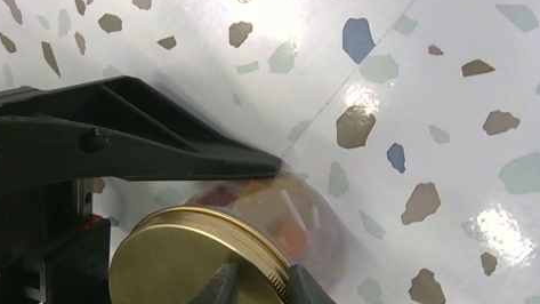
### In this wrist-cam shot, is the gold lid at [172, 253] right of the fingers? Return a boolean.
false

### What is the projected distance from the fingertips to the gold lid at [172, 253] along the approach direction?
approximately 0.010 meters

